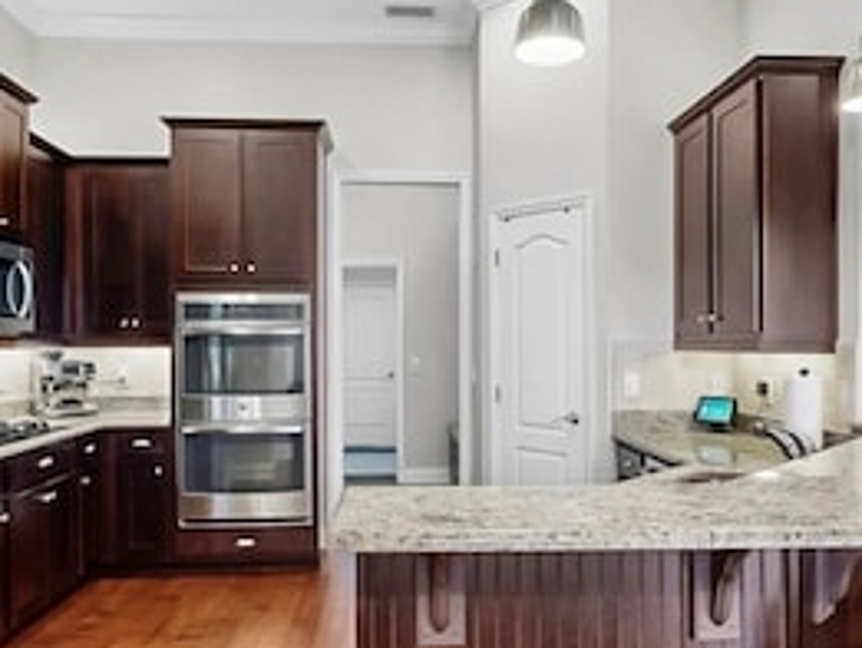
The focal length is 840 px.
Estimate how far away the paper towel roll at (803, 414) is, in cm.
347.7
